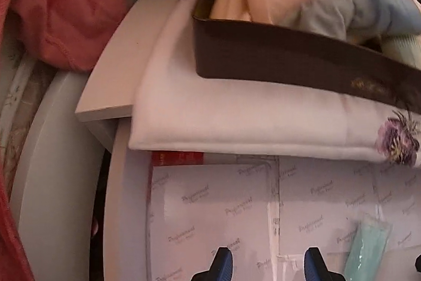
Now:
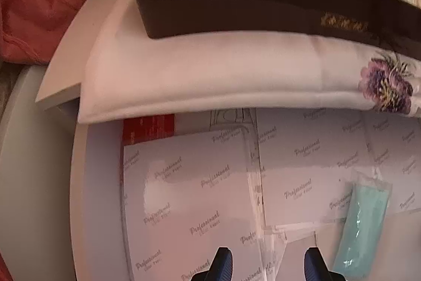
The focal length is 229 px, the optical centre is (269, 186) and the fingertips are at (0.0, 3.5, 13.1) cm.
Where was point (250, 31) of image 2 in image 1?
[291, 86]
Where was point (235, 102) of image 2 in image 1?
[275, 150]
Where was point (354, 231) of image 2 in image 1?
[356, 264]
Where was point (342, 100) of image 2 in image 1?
[360, 154]
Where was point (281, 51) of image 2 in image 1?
[316, 108]
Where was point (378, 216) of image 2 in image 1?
[378, 252]
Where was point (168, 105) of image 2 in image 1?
[217, 146]
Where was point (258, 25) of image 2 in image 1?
[299, 82]
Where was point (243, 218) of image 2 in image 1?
[260, 246]
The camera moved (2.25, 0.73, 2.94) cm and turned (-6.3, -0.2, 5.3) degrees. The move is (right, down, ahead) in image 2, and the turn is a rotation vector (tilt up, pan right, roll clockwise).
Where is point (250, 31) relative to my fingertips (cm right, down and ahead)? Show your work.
In image 1: (291, 86)
Lens distortion: too large to triangulate
Depth by eye: about 13.1 cm
Right of the camera: about -1.3 cm
Down from the camera: about -10.6 cm
From the fingertips = (right, down, depth) - fingertips = (-1.3, -10.6, 13.1) - (0.0, 3.5, 13.1) = (-1.3, -14.1, 0.0) cm
Between the fingers? no
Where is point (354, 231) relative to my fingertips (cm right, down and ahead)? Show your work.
In image 1: (356, 264)
Lens distortion: too large to triangulate
Depth by eye: about 22.8 cm
Right of the camera: about 8.9 cm
Down from the camera: about 4.7 cm
From the fingertips = (right, down, depth) - fingertips = (8.9, 4.7, 22.8) - (0.0, 3.5, 13.1) = (8.9, 1.2, 9.7) cm
Between the fingers? no
